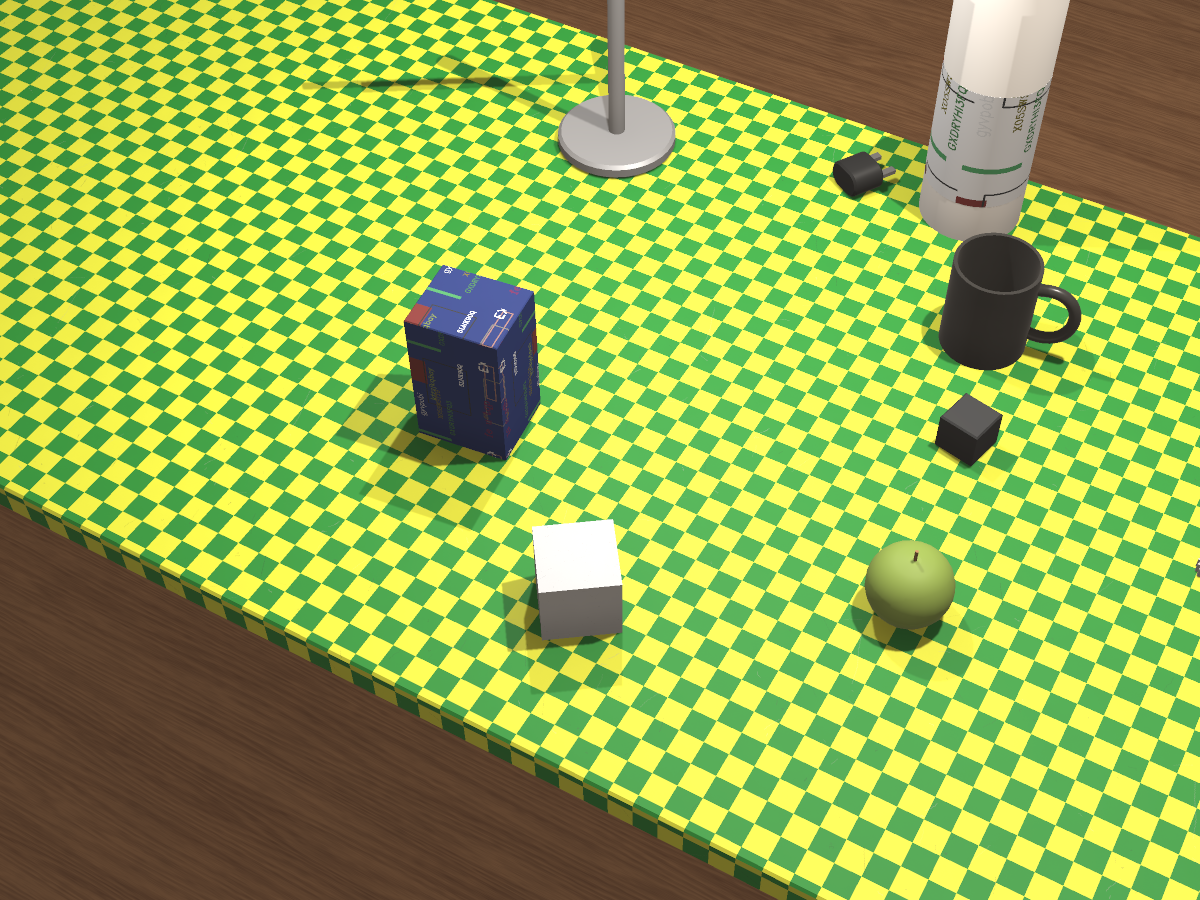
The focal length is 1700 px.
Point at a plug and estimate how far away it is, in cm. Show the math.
Location: (860, 173)
Edge pixels: (836, 182), (879, 165)
Apparent size = sqrt((879 - 836)^2 + (182 - 165)^2) = 46 px
Actual size: about 4.1 cm
Depth = focal length * actual size / apparent size = 1700 * 4.1 / 46 = 151.5 cm
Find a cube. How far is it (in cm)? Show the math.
Location: (578, 579)
Edge pixels: (573, 523), (584, 635)
Apparent size = sqrt((584 - 573)^2 + (635 - 523)^2) = 113 px
Actual size: about 7.9 cm
Depth = focal length * actual size / apparent size = 1700 * 7.9 / 113 = 118.8 cm
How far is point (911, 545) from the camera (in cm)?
119.2
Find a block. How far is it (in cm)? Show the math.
Location: (968, 429)
Edge pixels: (952, 454), (984, 404)
Apparent size = sqrt((984 - 952)^2 + (454 - 404)^2) = 59 px
Actual size: about 4.5 cm
Depth = focal length * actual size / apparent size = 1700 * 4.5 / 59 = 129.7 cm
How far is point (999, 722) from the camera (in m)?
1.163
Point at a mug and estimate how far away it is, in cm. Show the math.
Location: (994, 316)
Edge pixels: (970, 237), (1022, 353)
Apparent size = sqrt((1022 - 970)^2 + (353 - 237)^2) = 127 px
Actual size: about 10.2 cm
Depth = focal length * actual size / apparent size = 1700 * 10.2 / 127 = 136.5 cm
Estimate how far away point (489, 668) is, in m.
1.197
